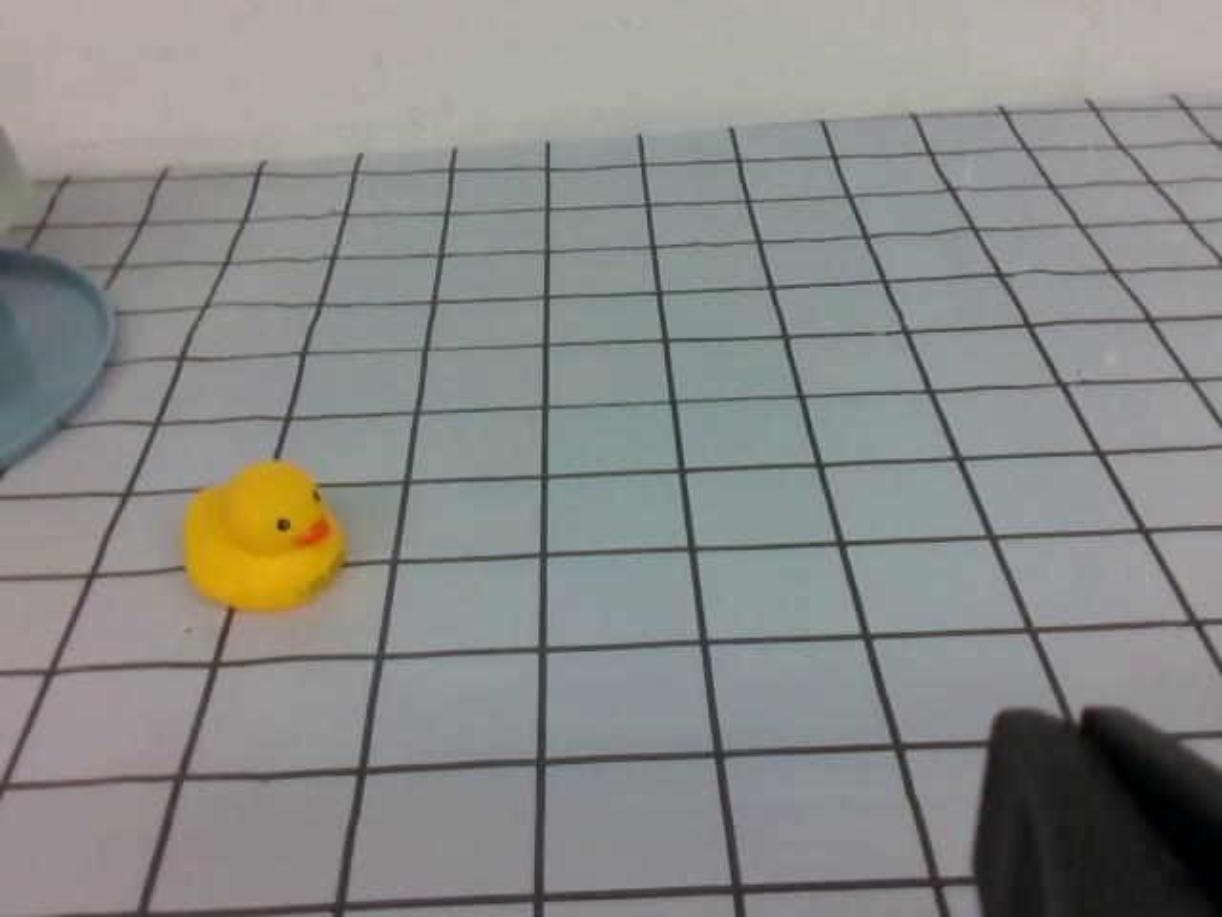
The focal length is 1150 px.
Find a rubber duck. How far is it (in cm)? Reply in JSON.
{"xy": [260, 533], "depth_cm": 31.9}
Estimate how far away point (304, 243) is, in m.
0.485
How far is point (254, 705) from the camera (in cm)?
30.9
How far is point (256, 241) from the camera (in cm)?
48.5
